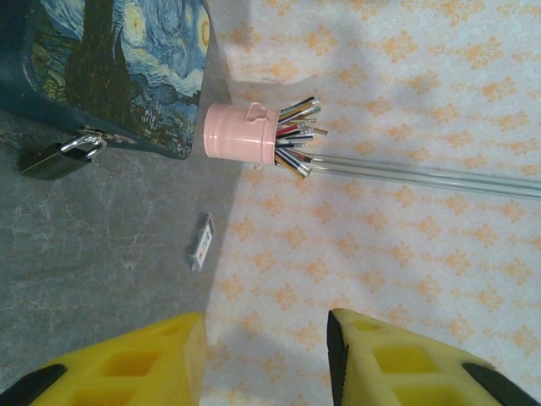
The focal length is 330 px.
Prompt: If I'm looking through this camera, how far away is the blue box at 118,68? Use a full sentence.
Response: The range from the camera to the blue box at 118,68 is 17.5 centimeters.

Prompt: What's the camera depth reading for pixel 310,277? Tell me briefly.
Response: The photo places pixel 310,277 at a depth of 75.4 centimeters.

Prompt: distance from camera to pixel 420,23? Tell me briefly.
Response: From the lens, pixel 420,23 is about 47.7 centimeters away.

